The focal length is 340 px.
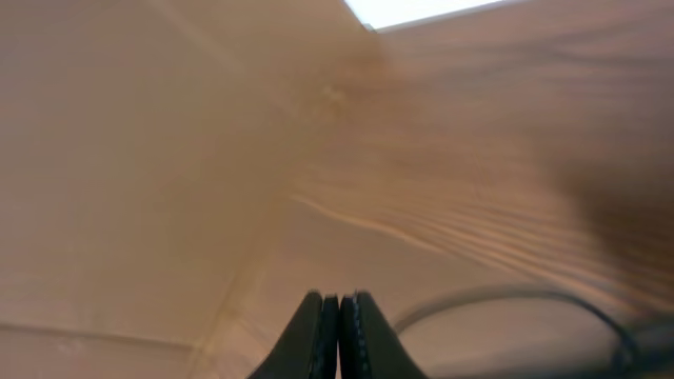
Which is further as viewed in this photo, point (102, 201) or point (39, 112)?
point (102, 201)

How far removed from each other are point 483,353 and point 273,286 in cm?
28.9

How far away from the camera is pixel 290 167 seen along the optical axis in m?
0.577

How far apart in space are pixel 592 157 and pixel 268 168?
0.428m

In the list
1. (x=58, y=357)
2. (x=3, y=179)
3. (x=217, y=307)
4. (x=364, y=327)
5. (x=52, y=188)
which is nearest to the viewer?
(x=364, y=327)

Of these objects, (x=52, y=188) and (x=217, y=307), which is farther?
(x=217, y=307)

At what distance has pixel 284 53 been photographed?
542 mm

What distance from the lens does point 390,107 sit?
49.3 centimetres

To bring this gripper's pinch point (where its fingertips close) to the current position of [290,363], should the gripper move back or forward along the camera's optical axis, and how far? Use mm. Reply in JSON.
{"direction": "back", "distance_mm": 36}

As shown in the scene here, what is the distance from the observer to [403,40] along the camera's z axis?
541mm

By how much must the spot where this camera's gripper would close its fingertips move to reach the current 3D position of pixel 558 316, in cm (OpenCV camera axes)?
(17.6, 6.7, 17.5)

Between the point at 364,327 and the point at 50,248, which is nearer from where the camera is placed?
the point at 364,327

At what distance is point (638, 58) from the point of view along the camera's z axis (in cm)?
31.6

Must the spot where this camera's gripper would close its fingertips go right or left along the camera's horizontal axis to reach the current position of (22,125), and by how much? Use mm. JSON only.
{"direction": "left", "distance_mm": 326}

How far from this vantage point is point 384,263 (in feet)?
1.273

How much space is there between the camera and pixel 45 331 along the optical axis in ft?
1.288

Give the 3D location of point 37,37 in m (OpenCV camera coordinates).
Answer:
(-0.308, -0.156, 0.346)

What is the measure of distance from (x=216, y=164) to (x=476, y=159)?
0.354m

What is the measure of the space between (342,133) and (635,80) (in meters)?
0.348

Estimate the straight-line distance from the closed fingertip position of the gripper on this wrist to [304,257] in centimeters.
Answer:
38.2

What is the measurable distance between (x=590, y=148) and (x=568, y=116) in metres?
0.043

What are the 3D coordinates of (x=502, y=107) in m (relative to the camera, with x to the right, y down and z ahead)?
(0.183, -0.092, 0.381)

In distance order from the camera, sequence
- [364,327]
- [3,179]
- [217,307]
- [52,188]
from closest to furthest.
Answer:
[364,327]
[3,179]
[52,188]
[217,307]

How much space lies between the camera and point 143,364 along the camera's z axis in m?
0.475

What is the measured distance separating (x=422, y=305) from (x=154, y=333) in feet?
1.246

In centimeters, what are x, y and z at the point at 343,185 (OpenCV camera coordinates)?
(0.6, -0.6, 48.3)

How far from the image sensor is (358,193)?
46.0cm
